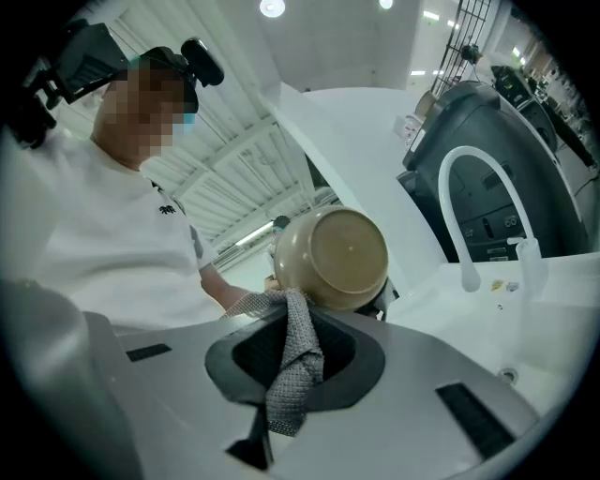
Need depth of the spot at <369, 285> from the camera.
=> 0.101m
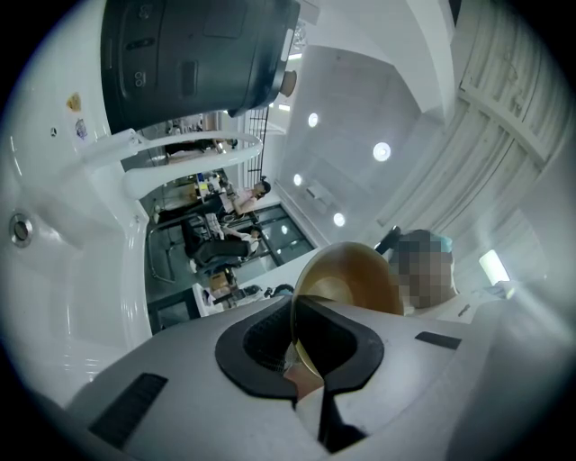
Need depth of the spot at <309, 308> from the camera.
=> 0.086m
